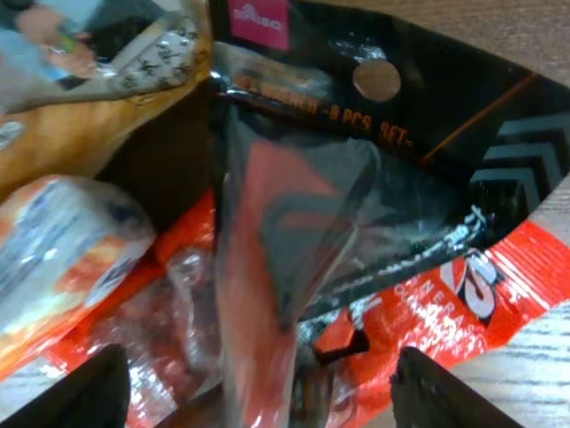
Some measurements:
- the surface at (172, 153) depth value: 15.1 centimeters.
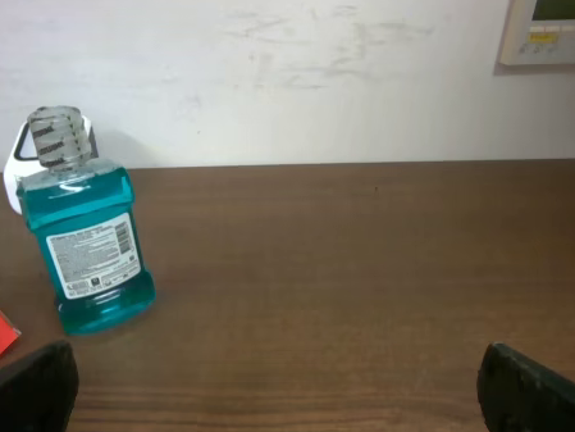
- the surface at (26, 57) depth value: 53.9 centimeters.
